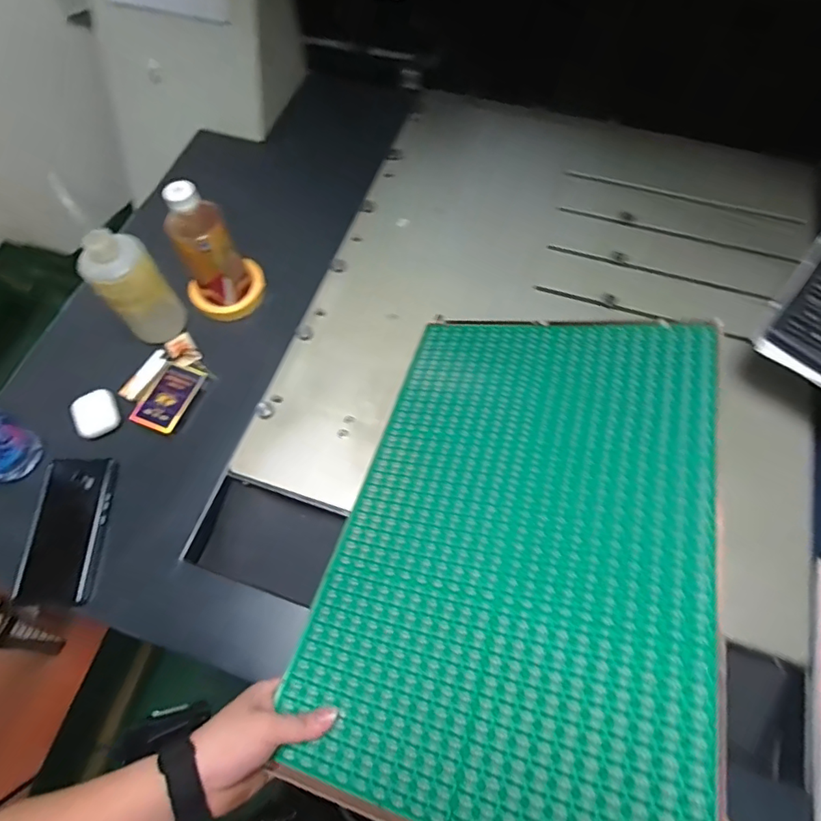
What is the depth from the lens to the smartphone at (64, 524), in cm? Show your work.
Edge pixels: (85, 459), (49, 604)
Actual size parallel to the image plane ≈ 17.4 cm
Size in the image = √((85 − 49)² + (604 − 459)²) = 149 px
Focal length ≈ 520 px
Depth = focal length × actual size ÷ size in the image = 520 × 17.4 ÷ 149 = 60.7 cm
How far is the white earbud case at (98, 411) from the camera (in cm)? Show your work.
Edge pixels: (72, 423), (118, 405)
Actual size parallel to the image plane ≈ 6.1 cm
Size in the image = √((118 − 72)² + (423 − 405)²) = 49 px
Depth = focal length × actual size ÷ size in the image = 520 × 6.1 ÷ 49 = 64.7 cm
